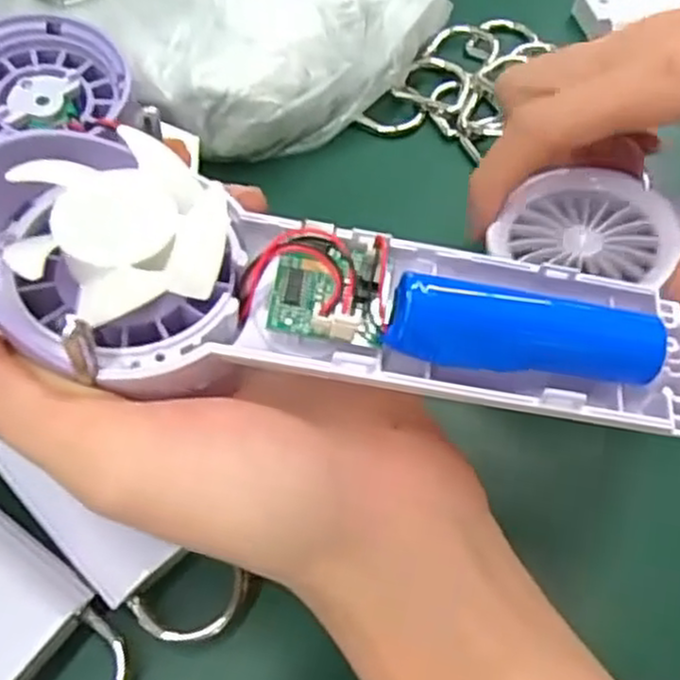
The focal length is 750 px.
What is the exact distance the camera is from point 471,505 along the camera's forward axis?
18.5 centimetres

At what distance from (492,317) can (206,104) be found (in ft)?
0.544

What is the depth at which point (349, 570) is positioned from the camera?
159 mm

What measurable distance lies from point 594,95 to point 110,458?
17.5 centimetres

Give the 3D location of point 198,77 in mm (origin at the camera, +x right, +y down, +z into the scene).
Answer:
(-53, -99, 285)

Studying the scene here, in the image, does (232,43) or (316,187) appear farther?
(316,187)

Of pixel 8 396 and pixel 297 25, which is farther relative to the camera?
pixel 297 25

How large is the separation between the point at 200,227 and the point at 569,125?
4.94 inches

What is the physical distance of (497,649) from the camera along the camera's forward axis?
0.161 meters

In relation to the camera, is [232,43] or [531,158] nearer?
[531,158]

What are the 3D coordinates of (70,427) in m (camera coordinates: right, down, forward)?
(-0.055, 0.018, 0.156)

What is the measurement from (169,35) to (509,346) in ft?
0.664

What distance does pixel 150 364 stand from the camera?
168 mm

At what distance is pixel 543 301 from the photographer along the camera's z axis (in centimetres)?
17.9

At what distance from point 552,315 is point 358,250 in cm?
5.2

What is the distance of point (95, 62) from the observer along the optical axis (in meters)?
0.278

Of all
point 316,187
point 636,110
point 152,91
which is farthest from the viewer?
point 316,187

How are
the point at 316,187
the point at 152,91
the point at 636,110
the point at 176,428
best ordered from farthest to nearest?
the point at 316,187
the point at 152,91
the point at 636,110
the point at 176,428

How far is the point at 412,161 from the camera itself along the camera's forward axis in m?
0.332

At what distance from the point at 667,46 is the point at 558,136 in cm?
3.9

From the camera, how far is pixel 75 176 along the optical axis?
0.558ft

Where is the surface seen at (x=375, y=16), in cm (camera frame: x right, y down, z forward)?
(1.5, -14.0, 32.4)

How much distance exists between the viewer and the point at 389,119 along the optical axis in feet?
1.118
